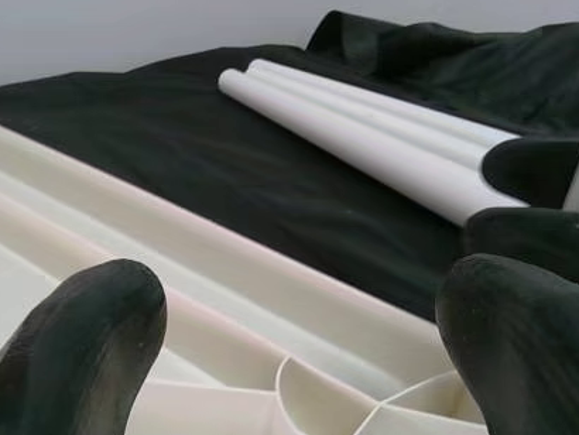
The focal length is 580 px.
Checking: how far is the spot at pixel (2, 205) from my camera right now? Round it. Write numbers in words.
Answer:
Twelve inches.
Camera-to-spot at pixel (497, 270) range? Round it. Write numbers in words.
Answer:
Four inches.
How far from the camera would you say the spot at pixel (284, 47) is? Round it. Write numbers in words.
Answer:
Twenty-nine inches.
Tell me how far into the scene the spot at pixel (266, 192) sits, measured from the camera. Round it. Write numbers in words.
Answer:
Fifteen inches.
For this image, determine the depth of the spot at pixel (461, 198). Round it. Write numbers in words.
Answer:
Fourteen inches.
